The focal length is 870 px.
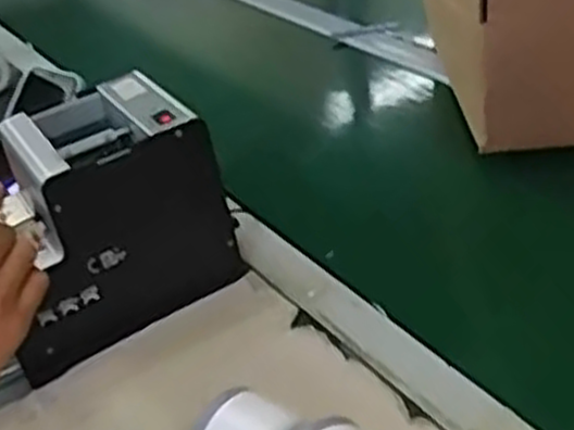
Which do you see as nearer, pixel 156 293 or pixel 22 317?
pixel 22 317

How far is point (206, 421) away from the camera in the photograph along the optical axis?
529 mm

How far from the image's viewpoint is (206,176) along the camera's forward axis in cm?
68.0

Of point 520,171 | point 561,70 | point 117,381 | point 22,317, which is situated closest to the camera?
point 22,317

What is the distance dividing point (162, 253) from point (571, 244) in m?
0.399

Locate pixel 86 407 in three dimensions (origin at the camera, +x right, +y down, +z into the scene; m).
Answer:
(-0.139, 0.134, 0.639)

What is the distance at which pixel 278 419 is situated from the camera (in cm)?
51.6

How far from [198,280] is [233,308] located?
4.3 cm

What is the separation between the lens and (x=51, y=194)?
2.031 ft

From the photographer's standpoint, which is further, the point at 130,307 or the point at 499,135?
the point at 499,135

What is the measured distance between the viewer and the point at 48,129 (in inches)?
28.61

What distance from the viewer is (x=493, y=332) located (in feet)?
2.865

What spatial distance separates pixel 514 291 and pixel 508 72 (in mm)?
233

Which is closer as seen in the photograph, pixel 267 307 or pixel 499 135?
pixel 267 307

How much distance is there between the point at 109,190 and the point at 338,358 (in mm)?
204

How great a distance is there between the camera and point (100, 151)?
677mm

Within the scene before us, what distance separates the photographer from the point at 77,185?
2.053 feet

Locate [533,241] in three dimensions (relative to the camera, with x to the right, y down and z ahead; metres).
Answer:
(0.243, 0.027, 0.843)

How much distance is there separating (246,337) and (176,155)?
144 millimetres

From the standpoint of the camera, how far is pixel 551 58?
74.8 cm

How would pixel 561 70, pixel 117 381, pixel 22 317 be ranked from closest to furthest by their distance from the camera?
pixel 22 317 < pixel 117 381 < pixel 561 70

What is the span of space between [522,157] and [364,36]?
0.390m

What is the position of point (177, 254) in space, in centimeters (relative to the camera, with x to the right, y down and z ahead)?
(-8.4, 3.0, 69.3)
